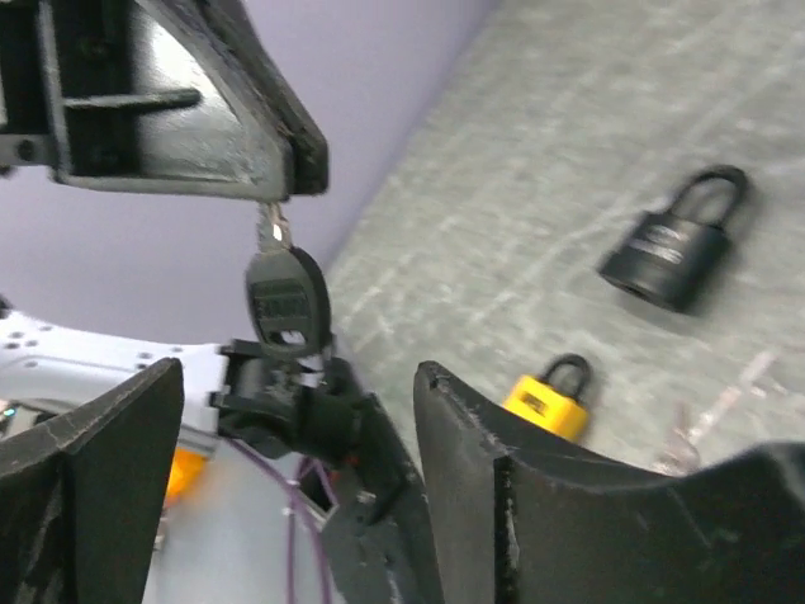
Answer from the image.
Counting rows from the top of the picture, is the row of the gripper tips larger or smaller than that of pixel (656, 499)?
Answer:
smaller
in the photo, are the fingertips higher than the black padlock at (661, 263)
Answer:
no
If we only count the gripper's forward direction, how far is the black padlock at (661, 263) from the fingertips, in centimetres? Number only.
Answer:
13.6
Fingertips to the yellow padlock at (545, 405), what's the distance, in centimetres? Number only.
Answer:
24.2
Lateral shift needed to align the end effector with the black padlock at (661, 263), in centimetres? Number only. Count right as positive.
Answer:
19.8
